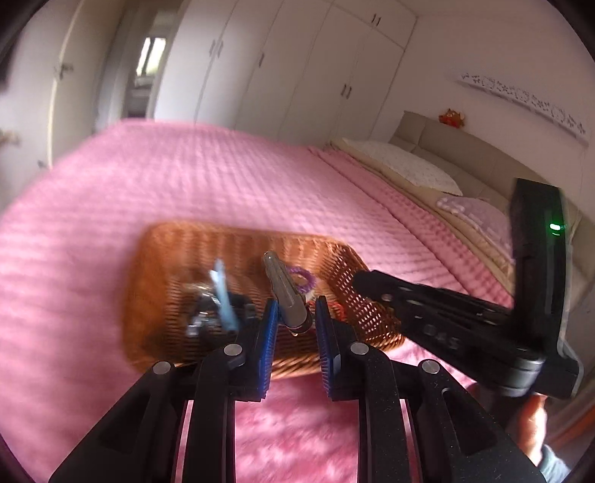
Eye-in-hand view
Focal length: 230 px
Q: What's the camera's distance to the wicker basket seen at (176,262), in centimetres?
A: 26.4
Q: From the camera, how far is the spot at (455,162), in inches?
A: 49.4
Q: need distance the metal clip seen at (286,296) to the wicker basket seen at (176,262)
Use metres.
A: 0.199
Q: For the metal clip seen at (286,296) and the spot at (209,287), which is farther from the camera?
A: spot at (209,287)
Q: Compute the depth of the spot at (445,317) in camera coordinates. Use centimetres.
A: 9.4
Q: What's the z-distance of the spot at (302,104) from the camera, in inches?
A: 72.3
